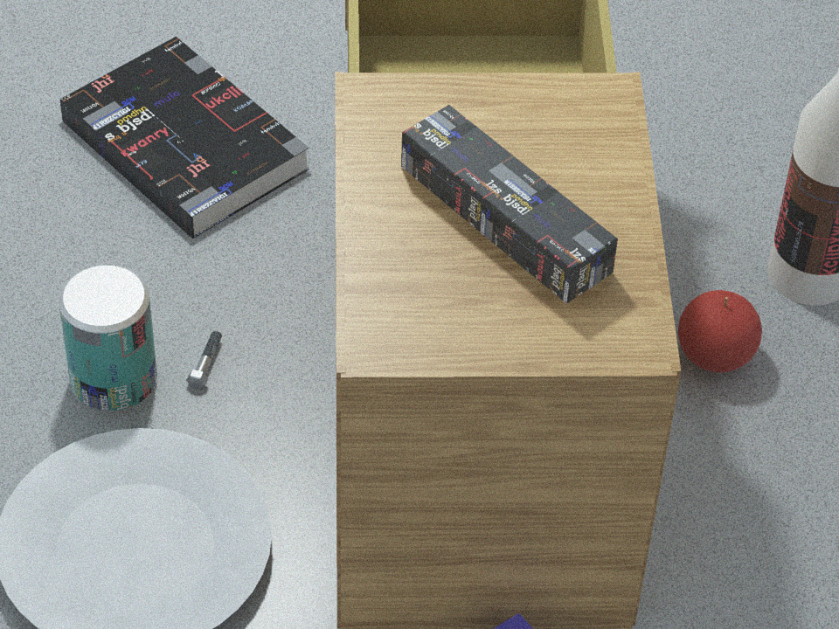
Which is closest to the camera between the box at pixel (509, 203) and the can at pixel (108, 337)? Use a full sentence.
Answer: Comparing how far the box at pixel (509, 203) and the can at pixel (108, 337) are from the camera, the nearer is the box.
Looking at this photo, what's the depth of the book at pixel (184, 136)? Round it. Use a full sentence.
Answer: The book at pixel (184, 136) lies at roughly 7ft from the camera.
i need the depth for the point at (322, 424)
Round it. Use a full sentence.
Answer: From the look of it, the point at (322, 424) is 6ft from the camera.
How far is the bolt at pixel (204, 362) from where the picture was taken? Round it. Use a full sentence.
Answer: From the lens, the bolt at pixel (204, 362) is about 6ft away.
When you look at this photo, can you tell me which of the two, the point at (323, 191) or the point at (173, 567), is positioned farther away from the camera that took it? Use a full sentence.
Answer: Of the point at (323, 191) and the point at (173, 567), the camera is farther from the point at (323, 191).
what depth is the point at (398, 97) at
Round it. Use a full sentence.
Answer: The distance from the camera to the point at (398, 97) is 6ft.
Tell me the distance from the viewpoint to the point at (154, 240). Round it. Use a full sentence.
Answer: The point at (154, 240) lies at roughly 7ft from the camera.
